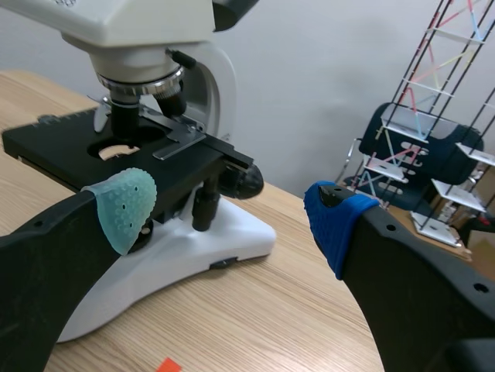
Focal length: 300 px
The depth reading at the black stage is 0.24 meters.
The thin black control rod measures 0.03 meters across.
